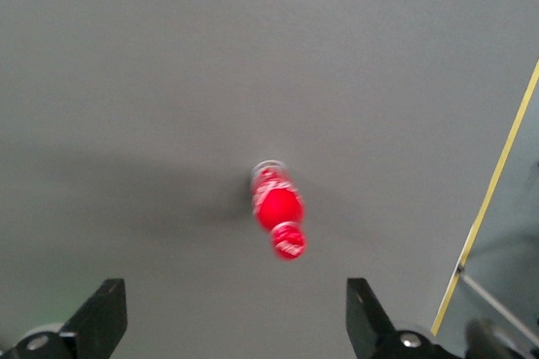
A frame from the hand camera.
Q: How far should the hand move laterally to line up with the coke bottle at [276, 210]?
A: Right: 1.2 inches
